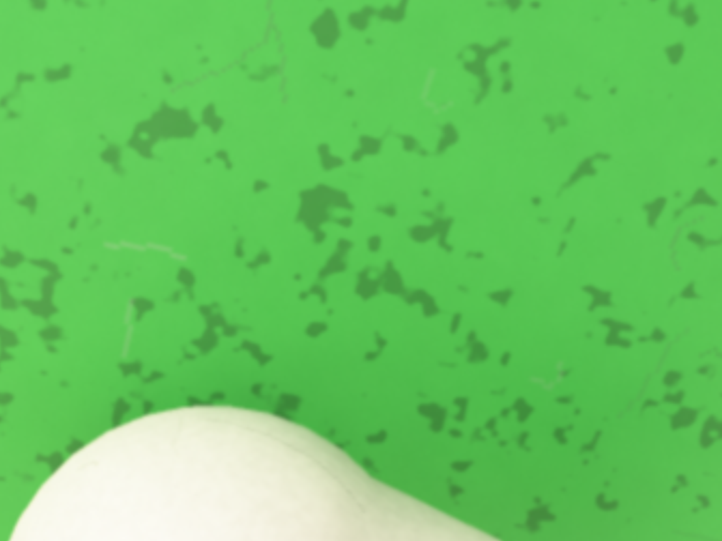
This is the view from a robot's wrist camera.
**Question:** What's the z-distance of pixel <340, 501> from the camera, in millimeters?
**Answer:** About 81 millimetres from the camera.

**Question:** I'd like the distance from the camera to pixel <196, 33>. Give it in millimeters.
**Answer:** About 83 millimetres.

**Question:** How far does pixel <235, 106> lie from the point of view of this shot, in millimeters?
**Answer:** Maybe 85 millimetres.

**Question:** depth of pixel <609, 499>
Give it in millimeters.
**Answer:** I'd estimate 101 millimetres.

